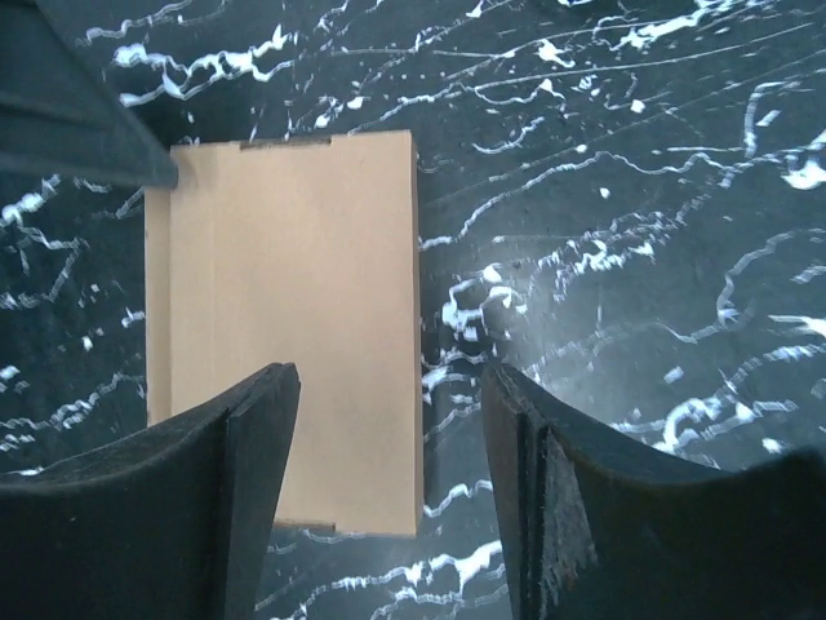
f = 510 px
Q: What lateral offset do the fingertips have to make up to be aligned with the cardboard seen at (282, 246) in m? Count right as positive.
A: -0.057
Q: if the hand moves 0.05m straight ahead, does it still fall short of the cardboard
Yes or no?
A: Yes
